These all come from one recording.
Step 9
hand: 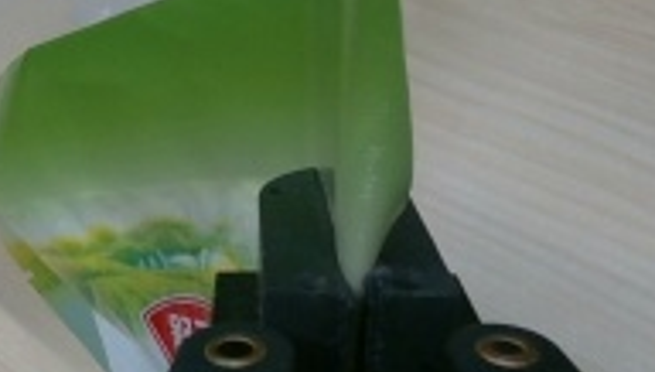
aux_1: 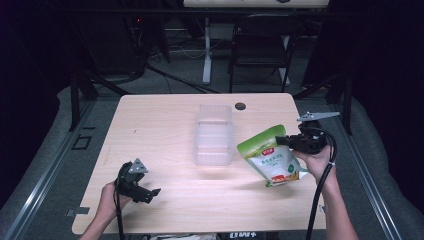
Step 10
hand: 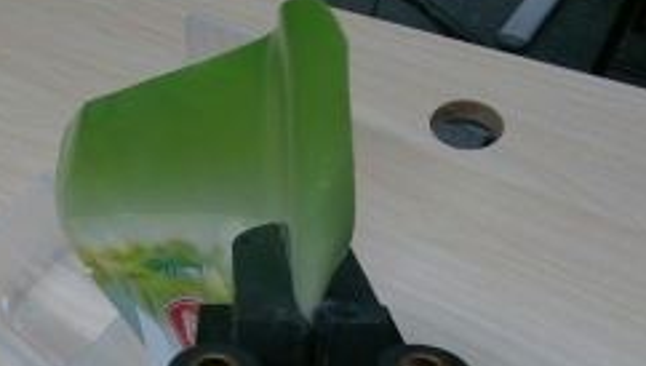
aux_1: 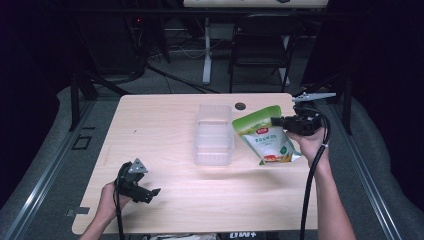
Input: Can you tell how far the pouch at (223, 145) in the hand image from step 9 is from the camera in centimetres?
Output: 14.1 cm
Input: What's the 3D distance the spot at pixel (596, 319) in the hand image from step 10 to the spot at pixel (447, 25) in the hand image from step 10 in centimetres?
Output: 126.7 cm
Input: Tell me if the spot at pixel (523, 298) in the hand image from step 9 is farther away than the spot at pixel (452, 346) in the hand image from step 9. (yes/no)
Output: yes
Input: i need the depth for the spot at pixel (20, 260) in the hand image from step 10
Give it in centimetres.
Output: 35.3 cm
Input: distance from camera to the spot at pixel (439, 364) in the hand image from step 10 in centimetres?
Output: 7.3 cm
